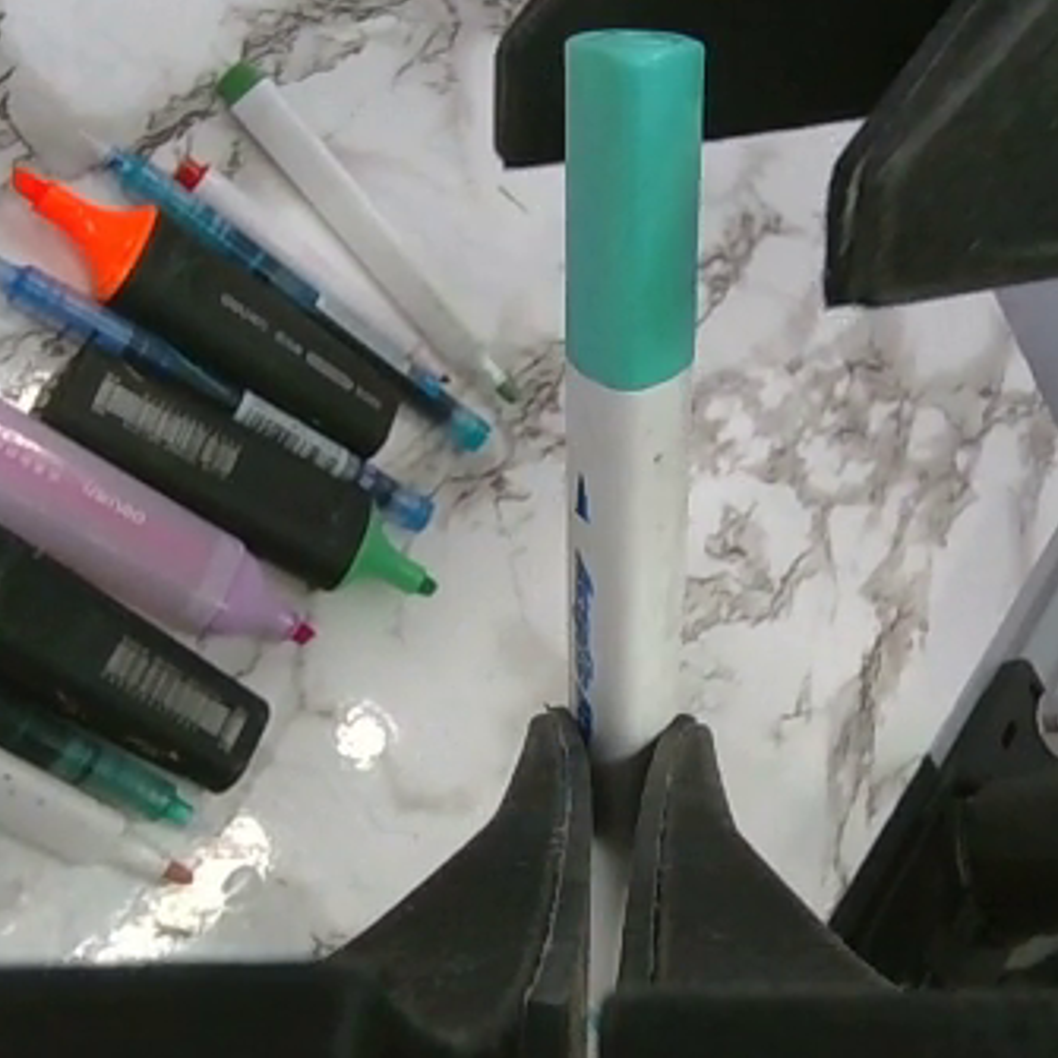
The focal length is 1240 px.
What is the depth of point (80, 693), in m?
0.246
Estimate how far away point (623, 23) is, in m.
0.131
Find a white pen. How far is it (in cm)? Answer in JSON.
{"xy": [247, 93], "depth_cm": 31.1}
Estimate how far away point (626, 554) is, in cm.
12.5
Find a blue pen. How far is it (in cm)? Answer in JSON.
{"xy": [36, 292], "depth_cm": 26.3}
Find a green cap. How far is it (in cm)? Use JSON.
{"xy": [633, 80], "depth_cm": 10.1}
